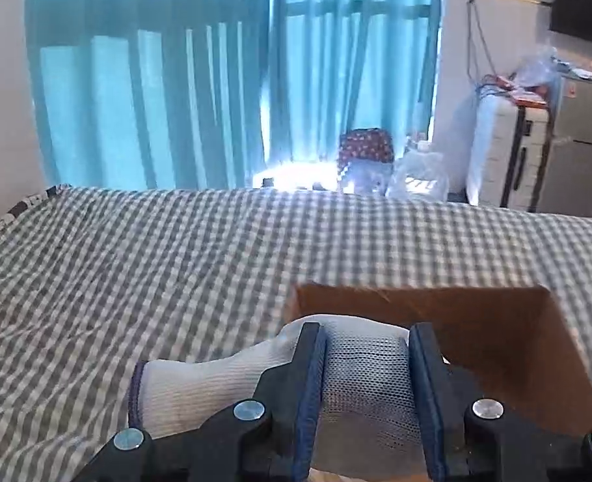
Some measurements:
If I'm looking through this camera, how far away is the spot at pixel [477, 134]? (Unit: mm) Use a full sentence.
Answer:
Seen from the camera, the spot at pixel [477, 134] lies at a depth of 1831 millimetres.
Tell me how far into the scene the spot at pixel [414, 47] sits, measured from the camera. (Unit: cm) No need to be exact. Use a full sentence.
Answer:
The range from the camera to the spot at pixel [414, 47] is 194 centimetres.
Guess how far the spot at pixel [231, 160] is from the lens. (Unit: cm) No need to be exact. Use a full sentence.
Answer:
The spot at pixel [231, 160] is at a depth of 179 centimetres.
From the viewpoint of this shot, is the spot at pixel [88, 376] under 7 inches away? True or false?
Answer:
False
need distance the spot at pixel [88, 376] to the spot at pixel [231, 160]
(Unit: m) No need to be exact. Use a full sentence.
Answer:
In the real scene, the spot at pixel [88, 376] and the spot at pixel [231, 160] are separated by 1.52 metres, point to point.
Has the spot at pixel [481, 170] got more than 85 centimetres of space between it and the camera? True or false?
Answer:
True
